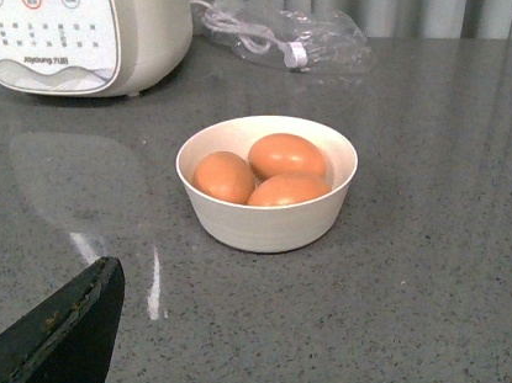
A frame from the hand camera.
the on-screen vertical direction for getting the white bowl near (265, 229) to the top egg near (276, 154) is up
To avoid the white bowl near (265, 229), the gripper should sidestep right.
